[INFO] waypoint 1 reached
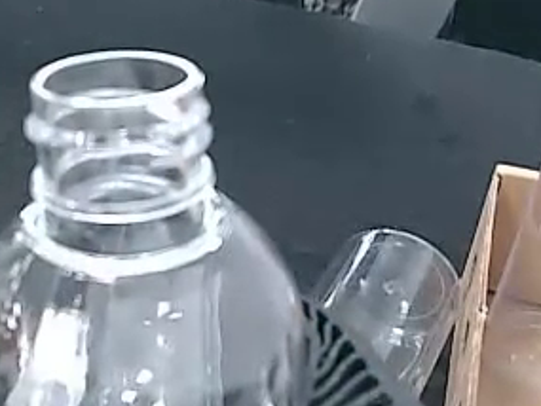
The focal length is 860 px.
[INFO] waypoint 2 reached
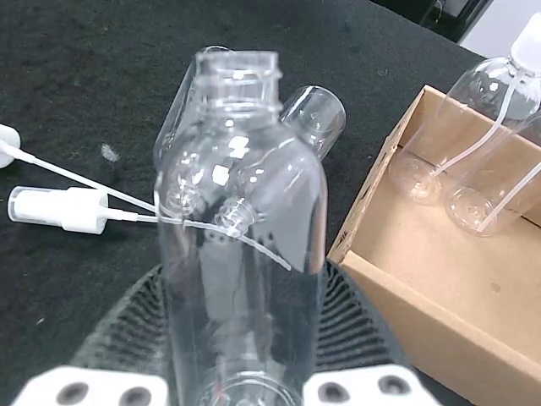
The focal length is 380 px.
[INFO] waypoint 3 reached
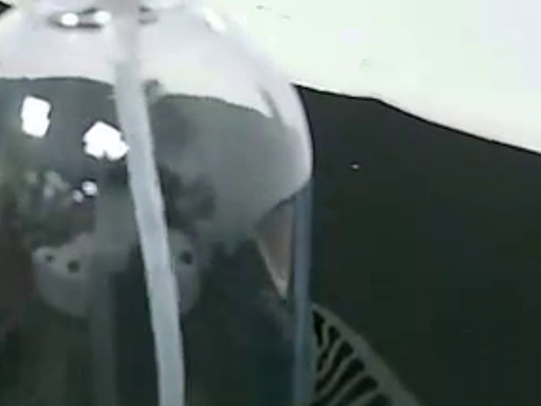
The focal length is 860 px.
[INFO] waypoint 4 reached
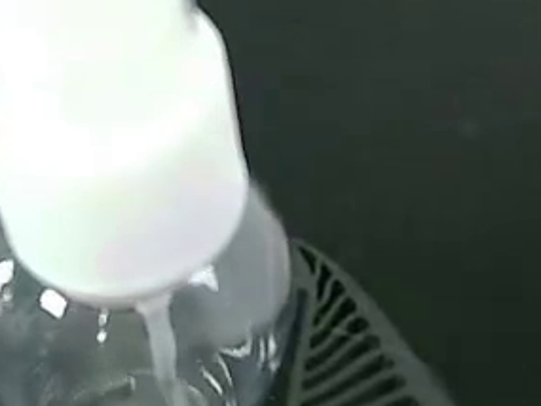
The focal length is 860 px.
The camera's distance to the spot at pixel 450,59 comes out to 0.24 m.
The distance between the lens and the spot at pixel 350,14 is 0.24 m.
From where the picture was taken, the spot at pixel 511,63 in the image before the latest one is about 0.31 m away.
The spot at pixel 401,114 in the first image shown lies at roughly 0.43 m from the camera.
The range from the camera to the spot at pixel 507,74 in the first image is 0.46 m.
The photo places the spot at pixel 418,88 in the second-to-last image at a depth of 0.33 m.
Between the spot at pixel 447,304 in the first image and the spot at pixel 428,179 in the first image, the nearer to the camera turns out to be the spot at pixel 447,304 in the first image.
